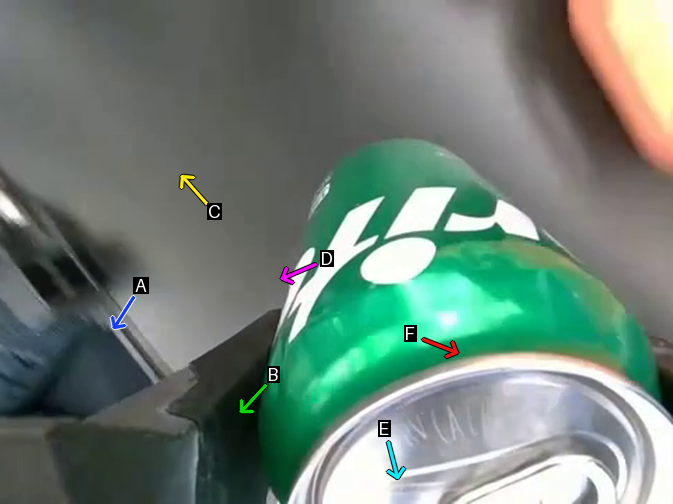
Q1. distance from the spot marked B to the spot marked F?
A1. 0.037 metres

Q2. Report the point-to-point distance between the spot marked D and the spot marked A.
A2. 0.147 metres

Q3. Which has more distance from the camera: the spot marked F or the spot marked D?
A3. the spot marked D

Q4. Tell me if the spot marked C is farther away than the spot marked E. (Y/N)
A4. Y

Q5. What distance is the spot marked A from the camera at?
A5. 0.374 metres

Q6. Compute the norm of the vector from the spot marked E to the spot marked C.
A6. 0.303 metres

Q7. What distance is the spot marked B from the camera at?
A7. 0.077 metres

